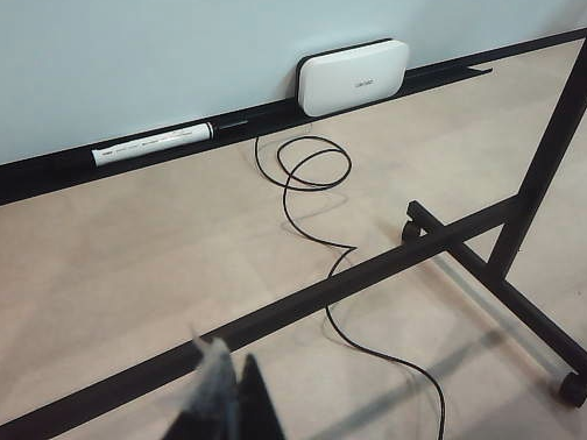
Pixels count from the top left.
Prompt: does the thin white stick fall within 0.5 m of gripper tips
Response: yes

